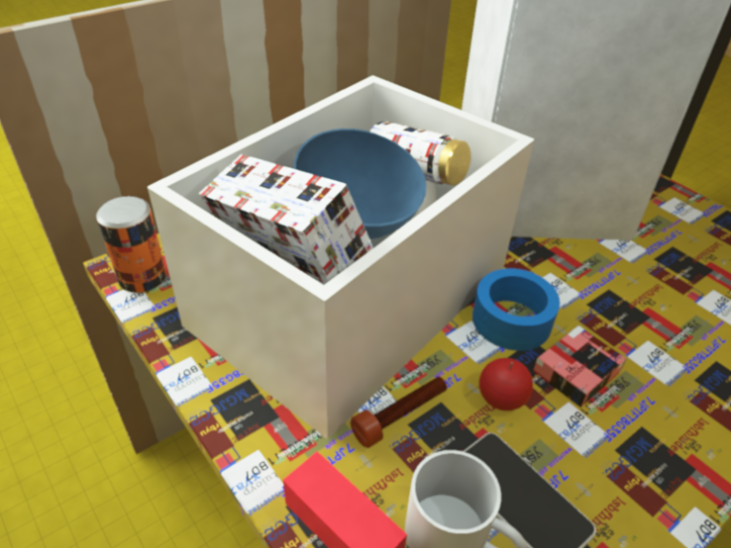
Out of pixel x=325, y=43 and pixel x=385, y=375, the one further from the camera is pixel x=325, y=43.
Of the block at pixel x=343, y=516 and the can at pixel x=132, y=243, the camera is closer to the block.
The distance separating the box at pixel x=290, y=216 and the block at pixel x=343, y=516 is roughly 28.6 cm.
